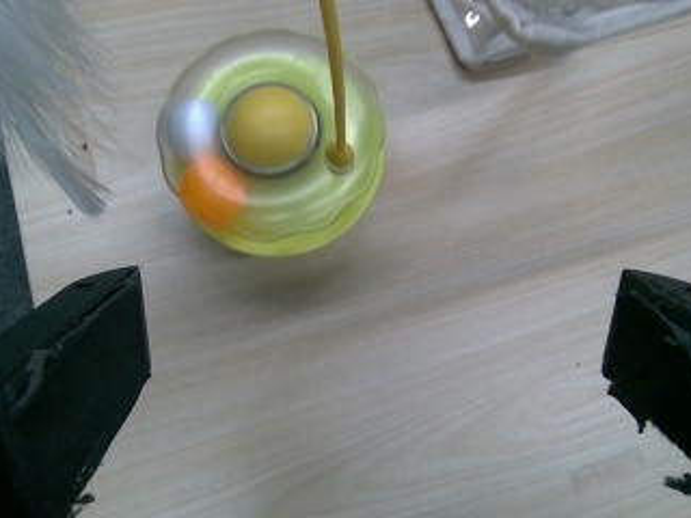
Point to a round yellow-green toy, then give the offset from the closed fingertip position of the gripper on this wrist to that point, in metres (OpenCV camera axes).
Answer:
(275, 147), offset (-0.032, -0.048, 0.056)

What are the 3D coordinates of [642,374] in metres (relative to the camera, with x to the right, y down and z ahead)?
(0.051, 0.020, 0.082)

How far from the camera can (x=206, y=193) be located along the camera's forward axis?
6.70 inches

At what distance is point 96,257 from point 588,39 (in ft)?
0.68

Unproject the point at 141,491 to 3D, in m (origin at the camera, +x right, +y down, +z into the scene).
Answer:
(-0.085, 0.097, 0.192)

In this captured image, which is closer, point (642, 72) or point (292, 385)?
point (292, 385)

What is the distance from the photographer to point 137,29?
0.775ft

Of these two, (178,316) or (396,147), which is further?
(396,147)

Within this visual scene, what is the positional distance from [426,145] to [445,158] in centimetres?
1.2

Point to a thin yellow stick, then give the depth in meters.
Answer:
(333, 74), 0.151 meters

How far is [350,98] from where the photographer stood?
0.600ft

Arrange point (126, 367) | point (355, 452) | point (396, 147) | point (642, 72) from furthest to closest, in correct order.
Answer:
point (642, 72) → point (396, 147) → point (355, 452) → point (126, 367)

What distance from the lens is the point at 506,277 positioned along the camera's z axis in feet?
0.78

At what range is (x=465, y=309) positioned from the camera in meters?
0.23

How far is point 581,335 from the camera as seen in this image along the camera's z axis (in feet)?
0.77

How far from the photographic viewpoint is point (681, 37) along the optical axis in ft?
0.93

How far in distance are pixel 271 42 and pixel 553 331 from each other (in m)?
0.19

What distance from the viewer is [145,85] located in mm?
230

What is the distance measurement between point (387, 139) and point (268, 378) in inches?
5.23
